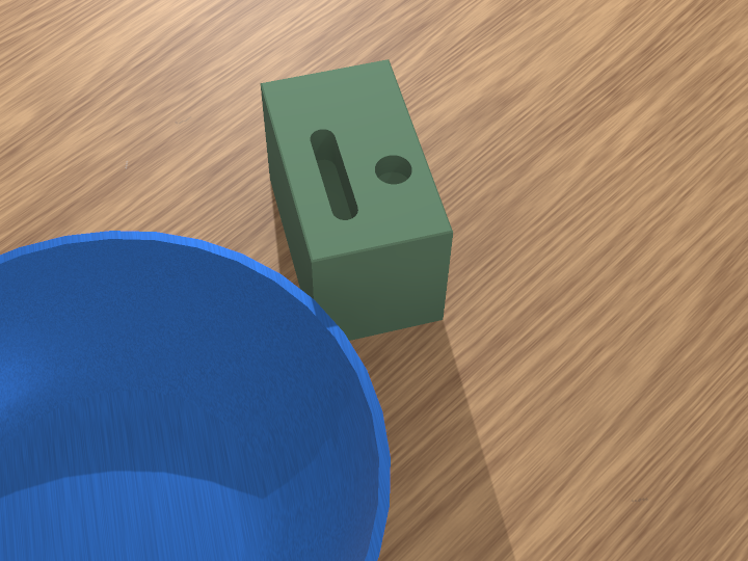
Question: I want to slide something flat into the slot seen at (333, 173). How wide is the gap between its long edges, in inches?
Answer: 0.3

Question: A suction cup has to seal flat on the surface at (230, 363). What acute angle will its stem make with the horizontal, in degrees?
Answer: 51

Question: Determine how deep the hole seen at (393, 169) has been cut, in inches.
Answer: 0.3

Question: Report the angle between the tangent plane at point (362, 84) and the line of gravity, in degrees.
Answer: 90

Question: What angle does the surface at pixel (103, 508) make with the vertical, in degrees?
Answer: 90

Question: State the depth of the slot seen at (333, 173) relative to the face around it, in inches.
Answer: 0.6

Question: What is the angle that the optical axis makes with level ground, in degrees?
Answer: 57

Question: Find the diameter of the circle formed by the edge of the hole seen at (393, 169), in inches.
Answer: 0.4

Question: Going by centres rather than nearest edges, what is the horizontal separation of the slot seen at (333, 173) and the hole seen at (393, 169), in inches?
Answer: 0.7

